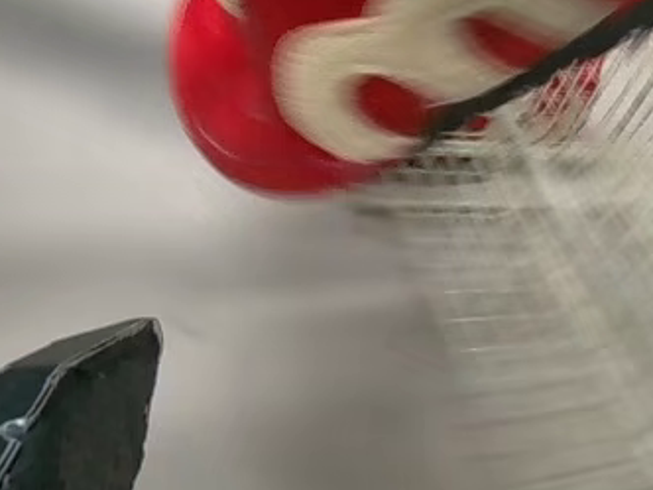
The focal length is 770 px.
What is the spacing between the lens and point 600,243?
36.2cm

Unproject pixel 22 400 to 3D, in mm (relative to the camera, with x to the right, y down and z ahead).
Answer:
(-28, 14, 71)

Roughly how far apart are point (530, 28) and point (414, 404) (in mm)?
181

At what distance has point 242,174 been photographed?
185 millimetres

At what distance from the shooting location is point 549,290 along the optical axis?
33.3 centimetres

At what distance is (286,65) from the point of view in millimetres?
143

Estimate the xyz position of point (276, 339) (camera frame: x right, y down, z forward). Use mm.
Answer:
(-18, 34, 276)

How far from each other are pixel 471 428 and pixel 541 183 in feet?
0.455

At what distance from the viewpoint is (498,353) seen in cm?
30.3

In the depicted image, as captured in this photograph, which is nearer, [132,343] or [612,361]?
[132,343]

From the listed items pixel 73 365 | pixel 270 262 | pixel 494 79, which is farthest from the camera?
pixel 270 262

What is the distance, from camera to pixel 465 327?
0.307 m

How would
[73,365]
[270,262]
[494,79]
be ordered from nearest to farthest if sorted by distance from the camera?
1. [73,365]
2. [494,79]
3. [270,262]

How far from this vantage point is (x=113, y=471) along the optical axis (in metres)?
0.086

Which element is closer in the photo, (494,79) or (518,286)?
(494,79)

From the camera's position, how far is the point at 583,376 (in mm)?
306

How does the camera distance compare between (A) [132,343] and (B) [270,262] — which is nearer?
(A) [132,343]

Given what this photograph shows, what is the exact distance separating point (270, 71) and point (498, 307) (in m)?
0.198

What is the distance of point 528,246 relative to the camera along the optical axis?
346mm

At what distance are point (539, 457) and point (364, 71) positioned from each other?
0.626 ft

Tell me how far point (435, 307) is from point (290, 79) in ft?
0.596

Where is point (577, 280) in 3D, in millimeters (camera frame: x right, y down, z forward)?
(114, 16, 342)
